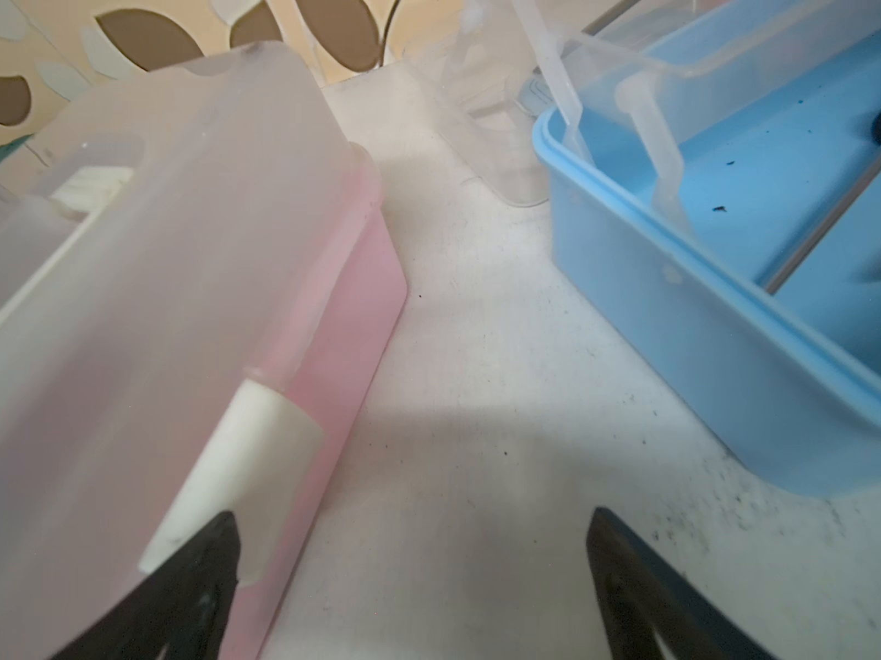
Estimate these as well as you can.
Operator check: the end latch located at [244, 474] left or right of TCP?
left
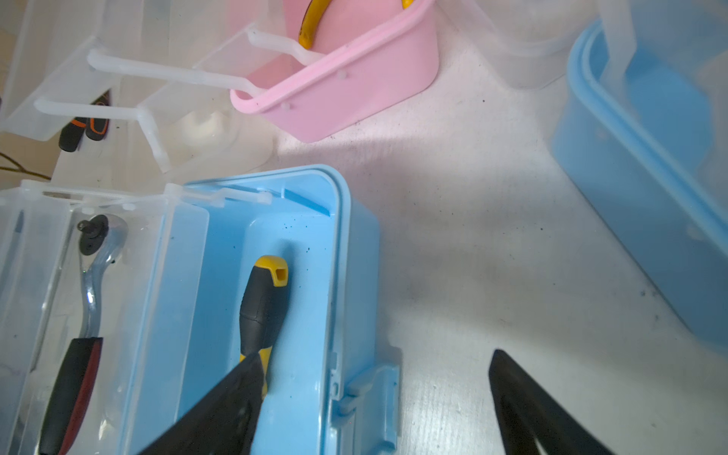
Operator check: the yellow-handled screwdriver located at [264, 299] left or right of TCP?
left
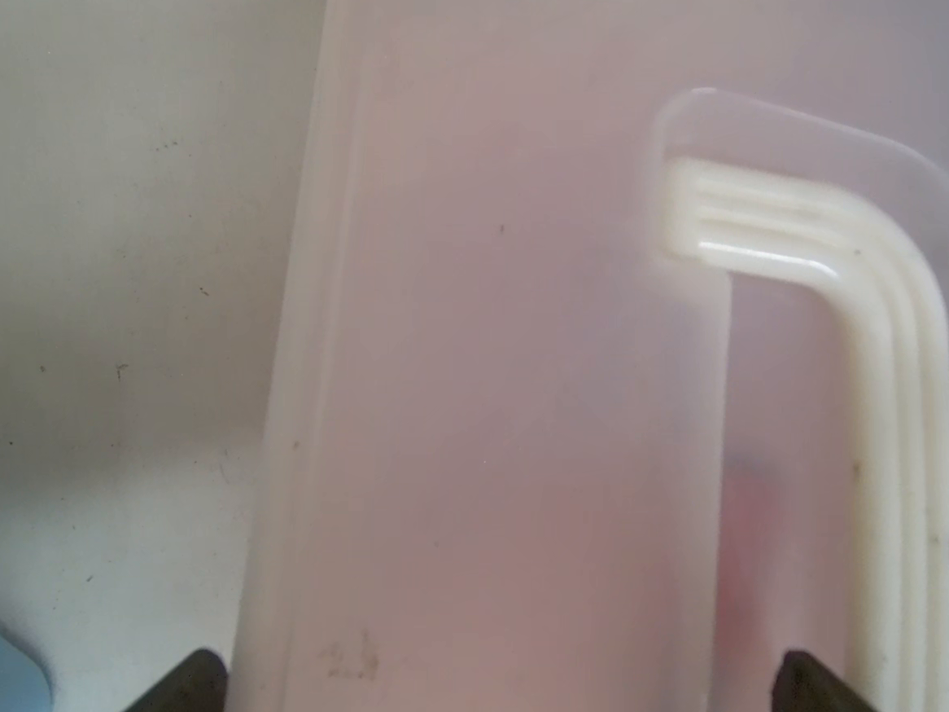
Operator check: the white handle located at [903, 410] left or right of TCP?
right
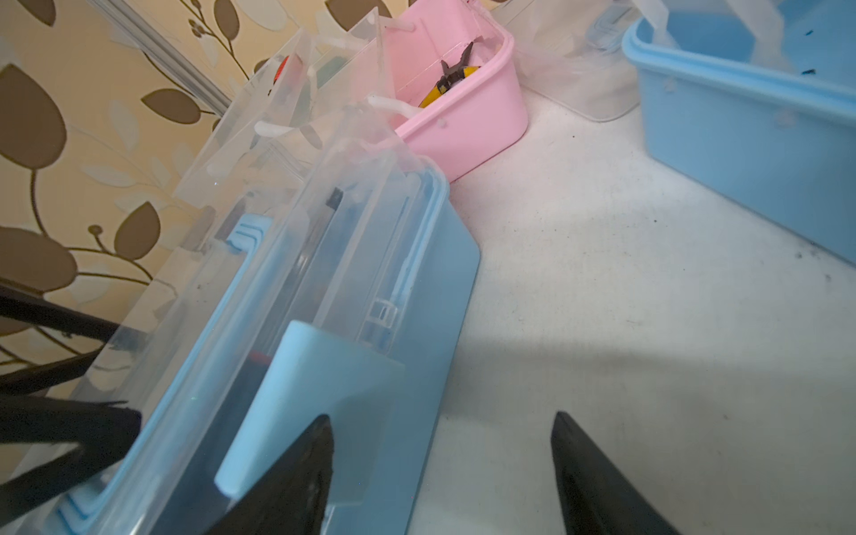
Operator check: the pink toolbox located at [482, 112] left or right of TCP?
right
